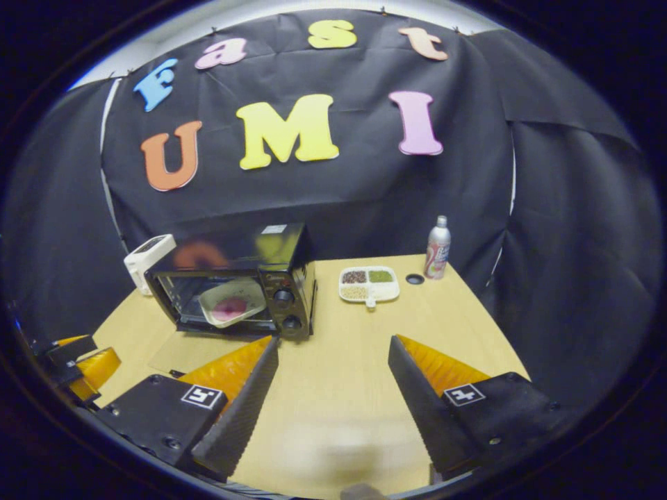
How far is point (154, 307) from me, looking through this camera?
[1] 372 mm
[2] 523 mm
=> 2
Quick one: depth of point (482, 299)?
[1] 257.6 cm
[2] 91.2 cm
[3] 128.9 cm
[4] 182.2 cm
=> 2
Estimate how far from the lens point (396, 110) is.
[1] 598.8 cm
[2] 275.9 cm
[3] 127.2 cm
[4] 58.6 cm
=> 4
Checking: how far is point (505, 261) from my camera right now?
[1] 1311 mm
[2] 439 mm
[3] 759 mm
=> 3
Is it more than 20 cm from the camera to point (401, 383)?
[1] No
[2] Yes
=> 1
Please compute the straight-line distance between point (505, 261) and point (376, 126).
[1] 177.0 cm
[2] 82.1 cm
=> 2
